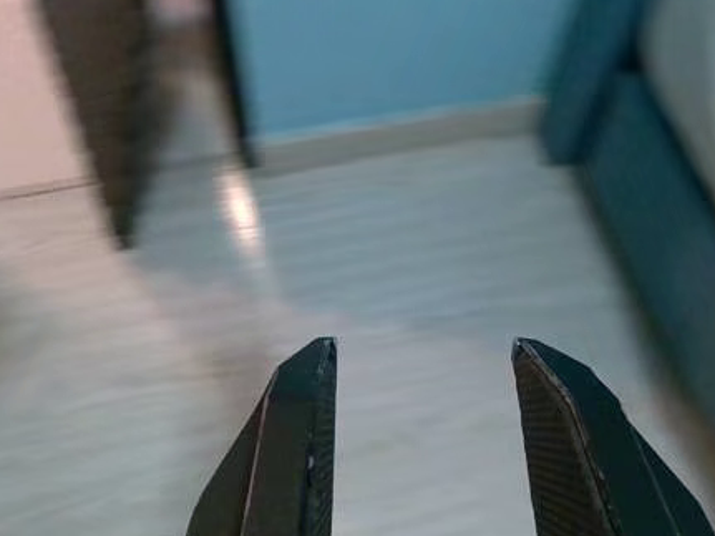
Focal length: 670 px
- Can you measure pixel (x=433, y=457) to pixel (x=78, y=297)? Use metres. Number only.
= 0.499
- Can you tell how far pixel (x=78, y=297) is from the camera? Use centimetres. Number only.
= 88.3
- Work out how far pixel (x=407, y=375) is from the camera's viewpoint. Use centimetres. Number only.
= 86.8
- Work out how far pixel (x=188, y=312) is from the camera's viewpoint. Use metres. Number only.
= 0.885
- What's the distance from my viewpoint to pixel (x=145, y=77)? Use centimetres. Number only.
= 76.9
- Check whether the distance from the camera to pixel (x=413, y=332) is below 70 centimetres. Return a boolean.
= false
